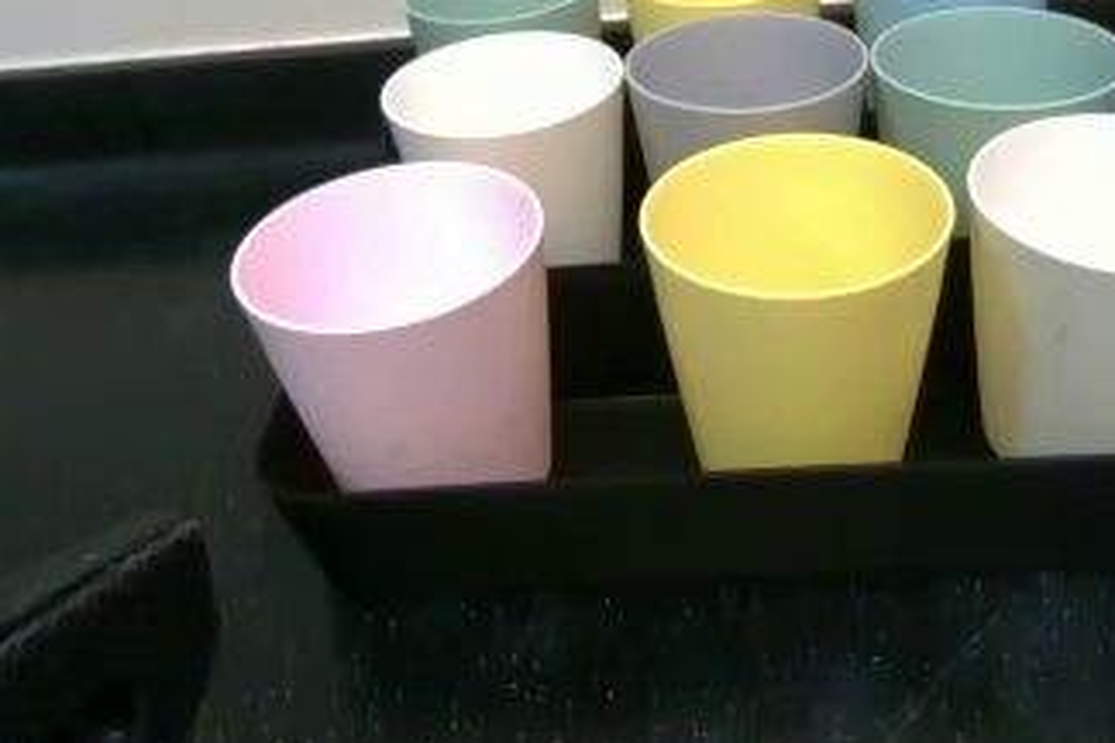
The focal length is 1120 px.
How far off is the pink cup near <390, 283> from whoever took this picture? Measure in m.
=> 0.32 meters
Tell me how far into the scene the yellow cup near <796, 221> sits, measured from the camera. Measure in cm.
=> 32 centimeters
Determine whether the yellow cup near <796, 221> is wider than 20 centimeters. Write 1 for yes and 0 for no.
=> 0
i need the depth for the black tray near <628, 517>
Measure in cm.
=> 28 centimeters
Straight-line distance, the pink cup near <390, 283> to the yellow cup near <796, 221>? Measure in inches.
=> 5 inches
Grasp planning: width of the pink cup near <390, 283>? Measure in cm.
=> 7 centimeters
